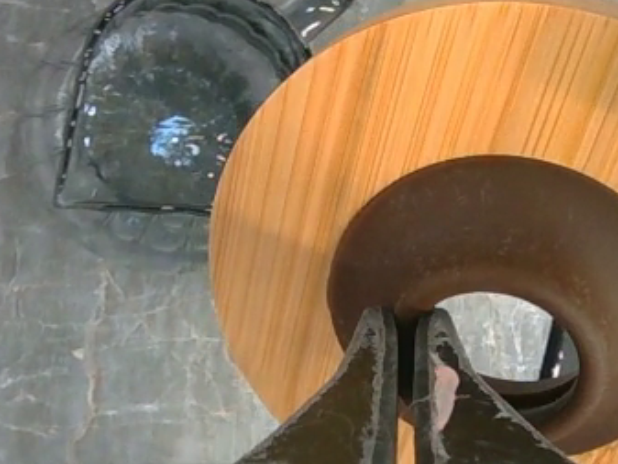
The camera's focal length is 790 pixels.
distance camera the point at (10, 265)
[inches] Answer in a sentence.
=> Along the camera's viewing axis, the point at (10, 265) is 12.8 in out.
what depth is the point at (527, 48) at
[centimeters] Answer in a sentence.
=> Along the camera's viewing axis, the point at (527, 48) is 12.2 cm out.
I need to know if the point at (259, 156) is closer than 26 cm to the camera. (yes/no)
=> yes
